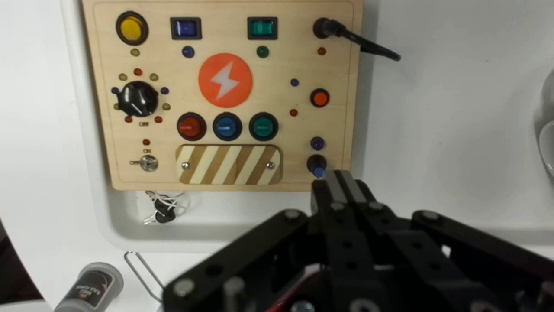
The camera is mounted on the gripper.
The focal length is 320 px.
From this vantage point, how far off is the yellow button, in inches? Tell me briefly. The distance from the camera to the yellow button is 9.2 inches.
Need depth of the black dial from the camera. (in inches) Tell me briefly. The black dial sits 9.4 inches from the camera.
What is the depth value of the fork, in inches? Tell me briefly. I can't find the fork in this picture.
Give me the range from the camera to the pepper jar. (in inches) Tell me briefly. The pepper jar has a depth from the camera of 11.8 inches.
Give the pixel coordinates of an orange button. (320, 98)
